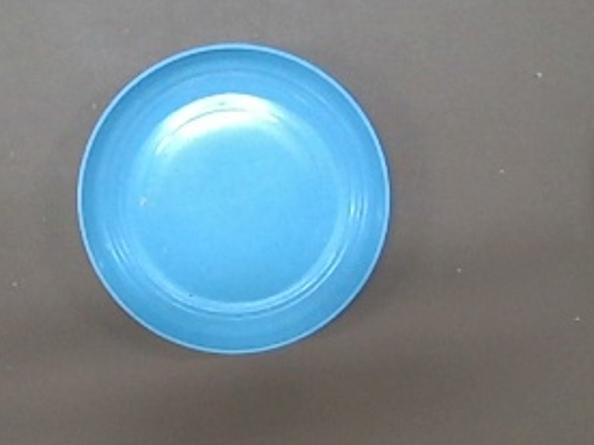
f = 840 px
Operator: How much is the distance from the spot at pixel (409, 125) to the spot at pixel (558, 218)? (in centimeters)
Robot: 11.7 centimeters
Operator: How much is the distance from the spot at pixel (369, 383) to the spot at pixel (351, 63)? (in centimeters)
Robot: 21.6 centimeters
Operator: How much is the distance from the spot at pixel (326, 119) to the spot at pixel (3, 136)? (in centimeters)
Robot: 21.3 centimeters
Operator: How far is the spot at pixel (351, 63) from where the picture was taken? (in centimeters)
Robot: 55.2 centimeters
